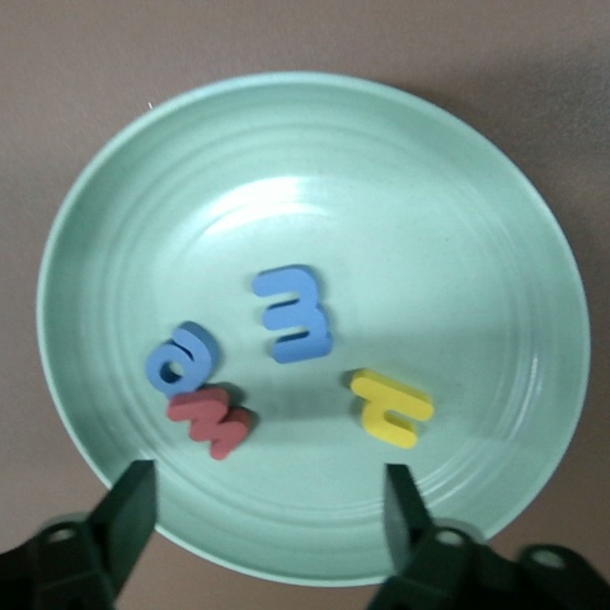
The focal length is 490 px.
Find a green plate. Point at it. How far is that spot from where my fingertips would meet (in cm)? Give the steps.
Where the fingertips would meet: pixel (270, 496), depth ~ 16.4 cm
Green plate: pixel (343, 177), depth ~ 17.4 cm
Ahead = object depth - fingertip depth = 17.4 - 16.4 = 1.0 cm
Right of the fingertips ~ 2.5 cm
Down from the fingertips ~ -10.9 cm
Distance = sqrt(ahead**2 + right**2 + down**2) = sqrt(1.0**2 + 2.5**2 + (-10.9)**2) = 11.2 cm
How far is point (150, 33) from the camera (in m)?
0.175
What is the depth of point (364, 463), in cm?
21.1
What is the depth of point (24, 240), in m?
0.208
